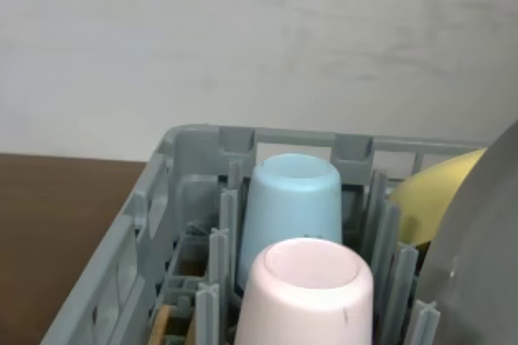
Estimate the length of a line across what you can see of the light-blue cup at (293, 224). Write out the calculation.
Physical size ≈ 6.3 cm
Opposite edges: (244, 217), (340, 231)
Size in pixels = √((340 - 244)² + (231 - 217)²) = 97 px
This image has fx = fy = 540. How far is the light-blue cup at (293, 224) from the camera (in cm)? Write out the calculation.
Depth = focal length · physical size / size in pixels = 540 · 6.3 / 97 = 35.1 cm
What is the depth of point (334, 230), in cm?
34.5
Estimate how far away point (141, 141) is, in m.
0.618
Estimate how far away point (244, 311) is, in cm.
25.3
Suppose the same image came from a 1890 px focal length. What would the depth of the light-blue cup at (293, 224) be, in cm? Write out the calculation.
Depth = focal length · physical size / size in pixels = 1890 · 6.3 / 97 = 122.8 cm
